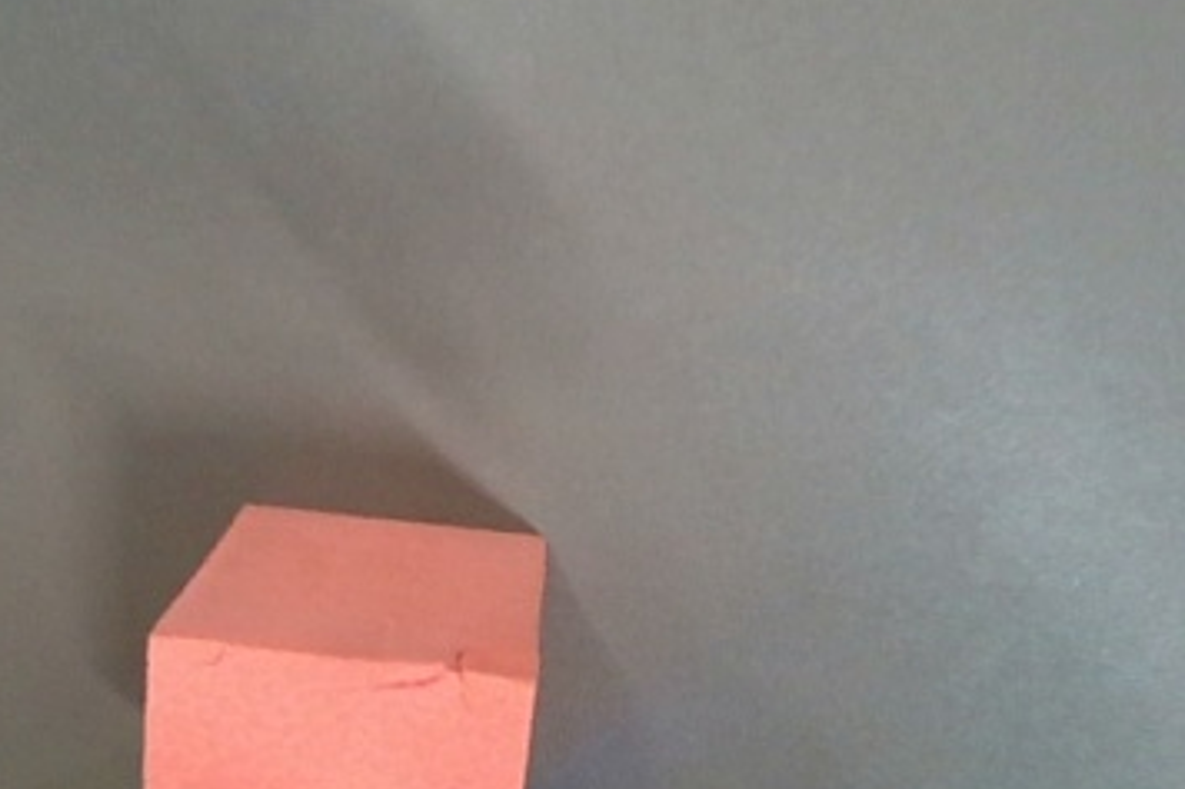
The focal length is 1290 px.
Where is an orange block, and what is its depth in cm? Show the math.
Position in the image: (344, 670)
Edges: (148, 734), (525, 773)
Size in the image = sqrt((525 - 148)^2 + (773 - 734)^2) = 379 px
True size ≈ 5.8 cm
Depth = focal length * true size / size in the image = 1290 * 5.8 / 379 = 19.7 cm
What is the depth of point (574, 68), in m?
0.229
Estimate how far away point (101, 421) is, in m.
0.252
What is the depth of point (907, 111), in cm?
22.6
